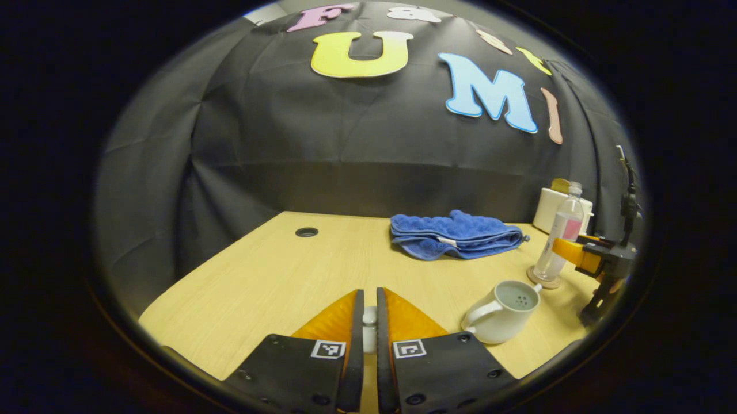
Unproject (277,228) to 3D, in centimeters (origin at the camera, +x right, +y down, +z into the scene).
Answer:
(-24.0, 5.1, 44.2)

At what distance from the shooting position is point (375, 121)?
461 millimetres

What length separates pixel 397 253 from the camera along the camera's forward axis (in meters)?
0.370

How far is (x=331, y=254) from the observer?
1.134 feet

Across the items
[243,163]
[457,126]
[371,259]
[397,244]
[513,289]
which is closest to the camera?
[513,289]

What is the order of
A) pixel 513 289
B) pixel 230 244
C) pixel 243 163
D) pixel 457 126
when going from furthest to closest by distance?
pixel 230 244 → pixel 243 163 → pixel 457 126 → pixel 513 289

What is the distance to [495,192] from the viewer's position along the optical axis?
503 mm

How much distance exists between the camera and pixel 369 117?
45.8 centimetres

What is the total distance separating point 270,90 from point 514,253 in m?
0.880

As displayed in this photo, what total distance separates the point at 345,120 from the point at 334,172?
6.92 inches

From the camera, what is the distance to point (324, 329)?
0.077 meters

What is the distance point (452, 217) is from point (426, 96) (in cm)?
41.4

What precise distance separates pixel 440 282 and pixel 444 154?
0.394 m

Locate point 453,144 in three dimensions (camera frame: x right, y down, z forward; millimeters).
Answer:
(248, -225, 467)

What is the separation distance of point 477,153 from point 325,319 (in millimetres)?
587

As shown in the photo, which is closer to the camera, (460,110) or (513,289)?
(513,289)

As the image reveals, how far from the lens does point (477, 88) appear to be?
15.47 inches

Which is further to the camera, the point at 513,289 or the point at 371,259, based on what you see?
the point at 371,259

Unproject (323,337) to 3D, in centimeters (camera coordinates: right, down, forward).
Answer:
(-2.2, 7.1, 6.9)

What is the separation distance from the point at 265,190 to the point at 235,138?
0.779 ft

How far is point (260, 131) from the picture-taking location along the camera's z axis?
45.7cm

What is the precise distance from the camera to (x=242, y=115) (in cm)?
41.9

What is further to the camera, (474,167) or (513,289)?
(474,167)
